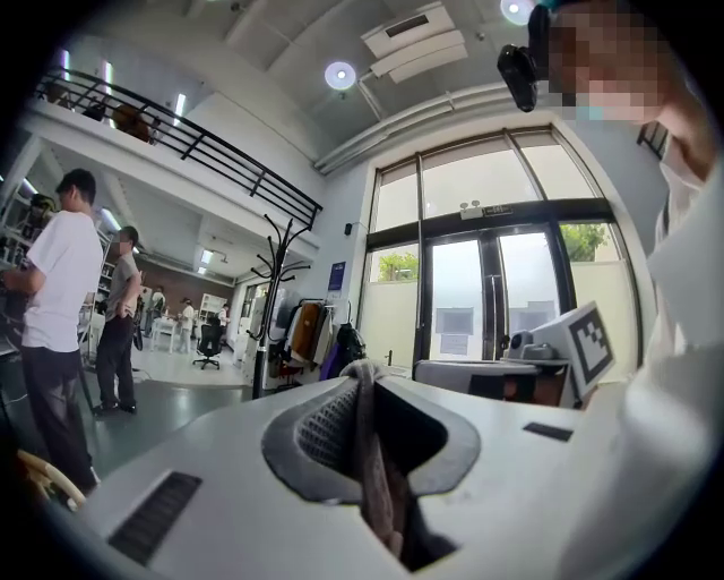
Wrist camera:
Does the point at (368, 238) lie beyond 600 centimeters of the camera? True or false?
false
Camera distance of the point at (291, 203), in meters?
about 2.947 meters
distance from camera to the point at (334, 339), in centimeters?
about 203.2 centimeters
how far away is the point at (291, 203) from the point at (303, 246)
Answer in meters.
about 0.938 meters
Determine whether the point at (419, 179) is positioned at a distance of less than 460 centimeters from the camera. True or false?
true
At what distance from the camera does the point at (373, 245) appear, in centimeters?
about 270.7 centimeters
